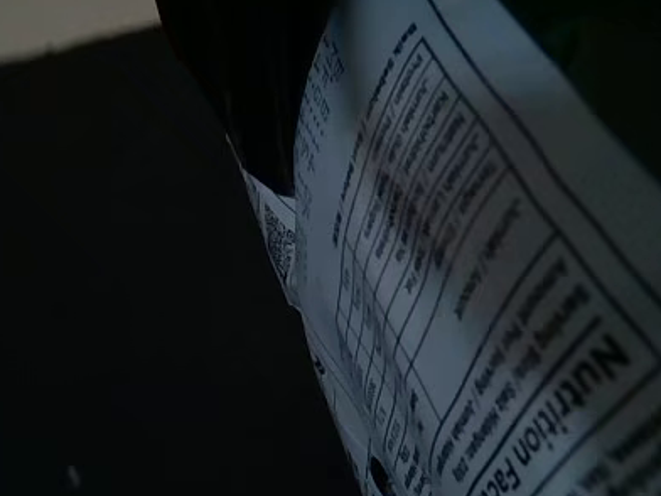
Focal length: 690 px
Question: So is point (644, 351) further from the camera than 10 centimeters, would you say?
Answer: No.

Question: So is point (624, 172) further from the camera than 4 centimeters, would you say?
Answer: Yes.

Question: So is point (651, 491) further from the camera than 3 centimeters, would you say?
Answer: Yes.

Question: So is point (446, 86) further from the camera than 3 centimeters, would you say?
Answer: Yes.

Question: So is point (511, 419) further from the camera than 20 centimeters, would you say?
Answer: No.

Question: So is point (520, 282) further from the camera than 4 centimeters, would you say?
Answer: Yes.

